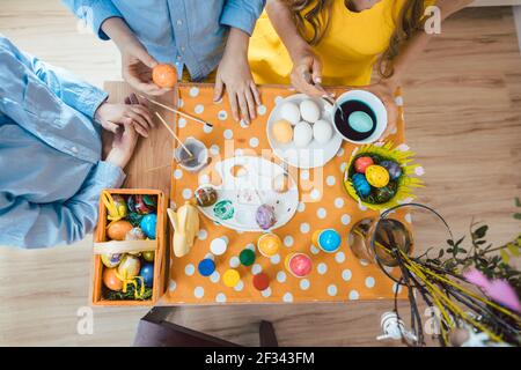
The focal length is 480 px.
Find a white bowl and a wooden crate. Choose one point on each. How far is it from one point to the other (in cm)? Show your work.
White bowl: at (369, 103), depth ≈ 113.1 cm
Wooden crate: at (158, 251), depth ≈ 103.2 cm
Gap in the image plane ≈ 58.8 cm
Depth gap = 113.1 - 103.2 = 9.9 cm
Total distance = √(gap in the image plane² + depth gap²) = √(58.8² + 9.9²) = 59.6 cm
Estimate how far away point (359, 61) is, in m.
1.37
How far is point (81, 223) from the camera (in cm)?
119.0
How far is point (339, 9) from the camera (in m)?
1.19
